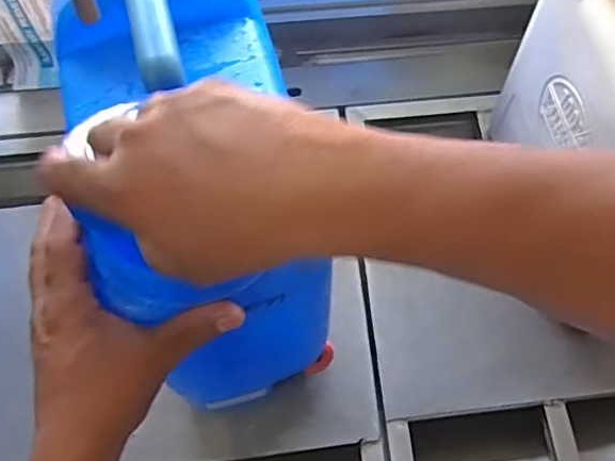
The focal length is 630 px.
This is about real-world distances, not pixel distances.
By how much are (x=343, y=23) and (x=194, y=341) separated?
2.197 feet

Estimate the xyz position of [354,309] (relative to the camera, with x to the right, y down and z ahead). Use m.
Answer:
(0.061, 0.090, 0.760)

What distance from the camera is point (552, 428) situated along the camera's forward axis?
0.724 m

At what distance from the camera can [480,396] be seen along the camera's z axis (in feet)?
2.506

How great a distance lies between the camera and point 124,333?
368 millimetres

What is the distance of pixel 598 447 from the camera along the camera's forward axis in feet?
2.569

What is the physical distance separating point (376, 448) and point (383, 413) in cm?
3.7

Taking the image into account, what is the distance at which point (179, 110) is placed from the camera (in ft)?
0.868

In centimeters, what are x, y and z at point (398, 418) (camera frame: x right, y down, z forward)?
(10.8, 21.1, 73.5)

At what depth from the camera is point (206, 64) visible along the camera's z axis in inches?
18.62

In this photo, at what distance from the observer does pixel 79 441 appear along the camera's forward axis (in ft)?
1.154

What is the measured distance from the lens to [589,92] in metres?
0.523

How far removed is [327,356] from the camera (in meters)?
0.701

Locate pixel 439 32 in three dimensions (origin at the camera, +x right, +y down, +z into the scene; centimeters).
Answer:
(20.1, -29.9, 89.4)
